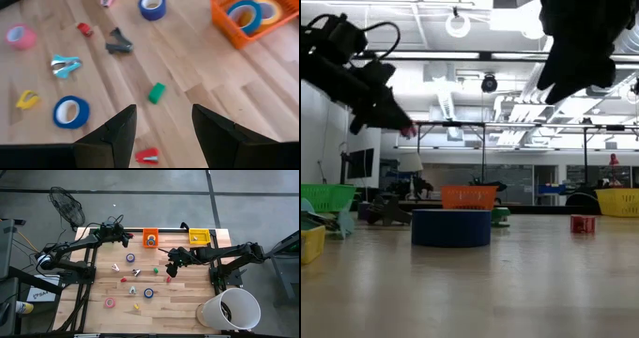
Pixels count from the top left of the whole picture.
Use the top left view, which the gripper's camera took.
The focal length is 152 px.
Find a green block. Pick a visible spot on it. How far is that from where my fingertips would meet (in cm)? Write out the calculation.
Where the fingertips would meet: pixel (167, 110), depth ≈ 10.9 cm
Green block: pixel (157, 92), depth ≈ 27.4 cm
Ahead = object depth − fingertip depth = 27.4 − 10.9 = 16.5 cm
Right of the fingertips ≈ -0.1 cm
Down from the fingertips ≈ -0.4 cm
Distance = √(ahead² + right² + down²) = √(16.5² + (-0.1)² + (-0.4)²) = 16.5 cm
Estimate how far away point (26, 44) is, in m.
0.36
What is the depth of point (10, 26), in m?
0.41
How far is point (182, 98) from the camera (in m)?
0.28
